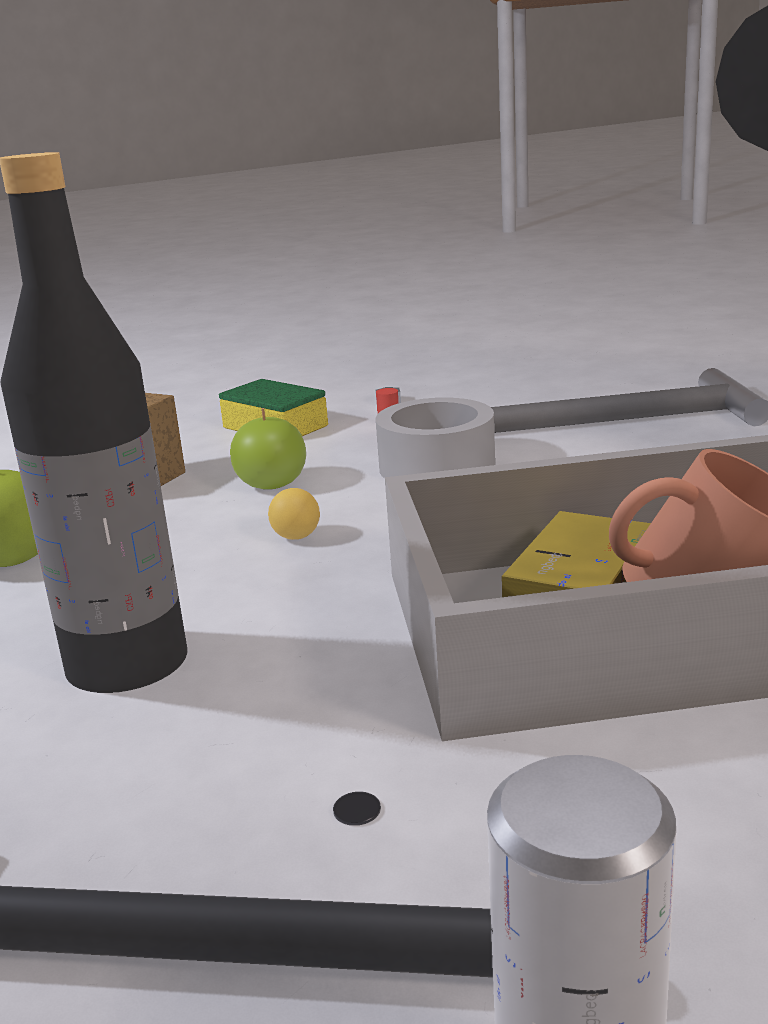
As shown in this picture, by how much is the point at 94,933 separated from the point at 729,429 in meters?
0.74

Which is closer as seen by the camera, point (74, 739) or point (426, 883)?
point (426, 883)

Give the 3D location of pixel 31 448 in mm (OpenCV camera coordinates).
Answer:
(-191, -34, 562)

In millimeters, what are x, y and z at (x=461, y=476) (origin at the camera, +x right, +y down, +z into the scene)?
(52, -24, 698)

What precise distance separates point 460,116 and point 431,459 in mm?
4074

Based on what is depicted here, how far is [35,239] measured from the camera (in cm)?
53.6

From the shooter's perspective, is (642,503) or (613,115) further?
(613,115)

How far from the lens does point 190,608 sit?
709 mm

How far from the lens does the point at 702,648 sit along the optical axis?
548 mm

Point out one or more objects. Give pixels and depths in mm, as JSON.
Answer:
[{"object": "hammer", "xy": [638, 405], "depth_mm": 992}, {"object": "bottle", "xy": [85, 454], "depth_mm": 560}]

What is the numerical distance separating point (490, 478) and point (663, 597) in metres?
0.19

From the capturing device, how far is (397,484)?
690 millimetres

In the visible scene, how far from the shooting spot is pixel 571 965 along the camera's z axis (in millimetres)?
285

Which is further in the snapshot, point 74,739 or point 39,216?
point 74,739

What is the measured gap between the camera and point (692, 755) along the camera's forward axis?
52.5 centimetres

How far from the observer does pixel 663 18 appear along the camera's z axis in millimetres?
5044

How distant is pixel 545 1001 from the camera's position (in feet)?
0.96

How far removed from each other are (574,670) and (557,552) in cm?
11.1
